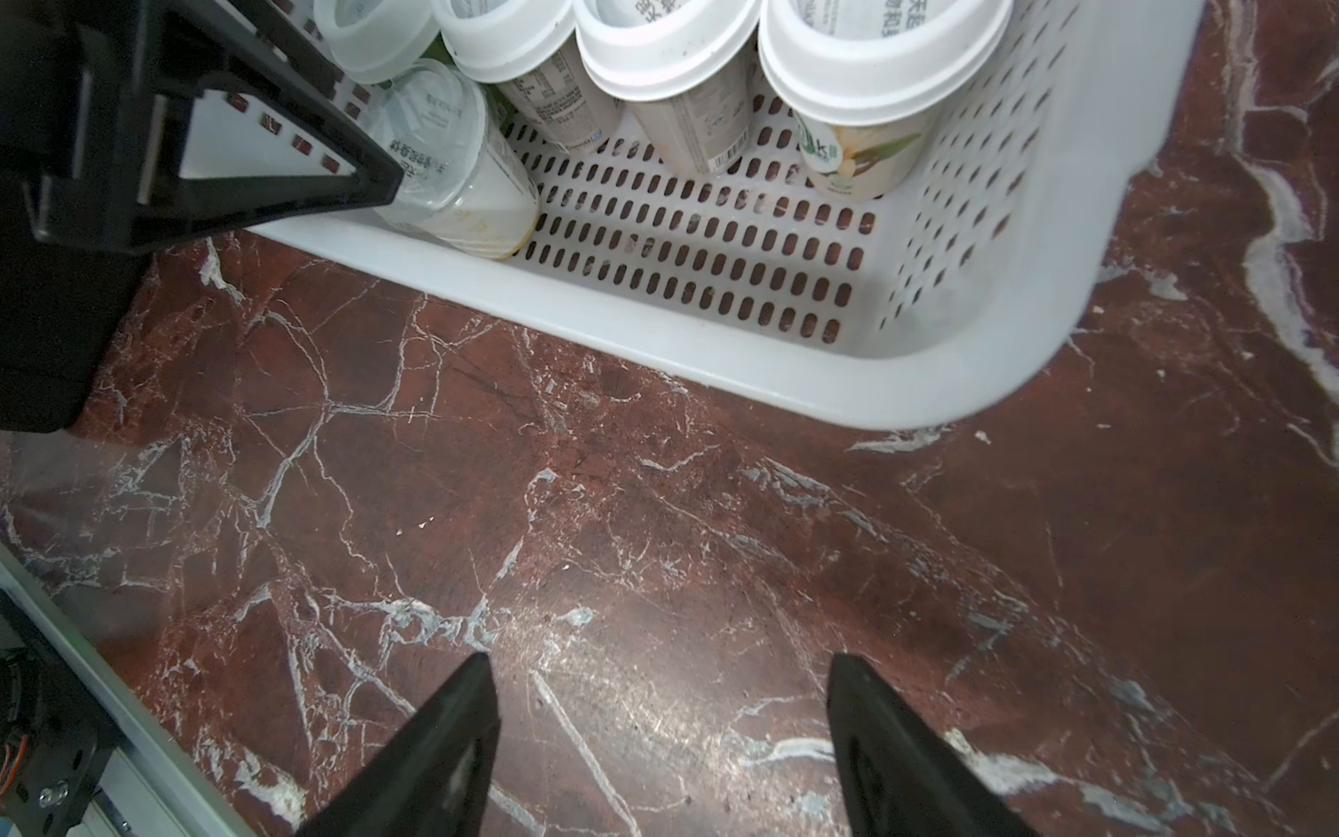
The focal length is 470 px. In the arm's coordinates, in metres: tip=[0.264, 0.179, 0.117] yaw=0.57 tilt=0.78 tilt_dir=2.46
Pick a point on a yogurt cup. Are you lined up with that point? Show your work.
Yogurt cup: pixel (467, 196)
Where the gripper would land if lowered vertically: (736, 614)
Gap right in the picture ≈ -0.104 m
Gap up in the picture ≈ 0.164 m
Picture right, in the arm's axes = (cos(yaw), sin(yaw)) = (cos(0.57), sin(0.57)) = (0.842, 0.540)
Picture up, in the arm's axes = (-sin(yaw), cos(yaw)) = (-0.540, 0.842)
Move = gap right × picture right + gap up × picture up = -0.104 × (0.842, 0.540) + 0.164 × (-0.540, 0.842) = (-0.176, 0.082) m
New position = tip + move = (0.264, 0.179) + (-0.176, 0.082) = (0.088, 0.261) m
Distance to move = √((-0.176)² + 0.082²) = 0.194 m
Lined up (within 0.02 m)? 0.194 ≥ 0.02, so no
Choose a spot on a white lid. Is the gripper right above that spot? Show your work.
White lid: pixel (876, 79)
Where the gripper would land if lowered vertically: (736, 614)
Gap right in the picture ≈ 0.058 m
Gap up in the picture ≈ 0.147 m
Picture right, in the arm's axes = (cos(yaw), sin(yaw)) = (cos(0.57), sin(0.57)) = (0.842, 0.540)
Picture up, in the arm's axes = (-sin(yaw), cos(yaw)) = (-0.540, 0.842)
Move = gap right × picture right + gap up × picture up = 0.058 × (0.842, 0.540) + 0.147 × (-0.540, 0.842) = (-0.031, 0.155) m
New position = tip + move = (0.264, 0.179) + (-0.031, 0.155) = (0.233, 0.334) m
Distance to move = √((-0.031)² + 0.155²) = 0.158 m
Lined up (within 0.02 m)? 0.158 ≥ 0.02, so no
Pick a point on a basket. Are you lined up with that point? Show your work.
Basket: pixel (621, 274)
Where the gripper would land if lowered vertically: (736, 614)
Gap right in the picture ≈ -0.053 m
Gap up in the picture ≈ 0.151 m
Picture right, in the arm's axes = (cos(yaw), sin(yaw)) = (cos(0.57), sin(0.57)) = (0.842, 0.540)
Picture up, in the arm's axes = (-sin(yaw), cos(yaw)) = (-0.540, 0.842)
Move = gap right × picture right + gap up × picture up = -0.053 × (0.842, 0.540) + 0.151 × (-0.540, 0.842) = (-0.126, 0.099) m
New position = tip + move = (0.264, 0.179) + (-0.126, 0.099) = (0.138, 0.278) m
Distance to move = √((-0.126)² + 0.099²) = 0.160 m
Lined up (within 0.02 m)? 0.160 ≥ 0.02, so no
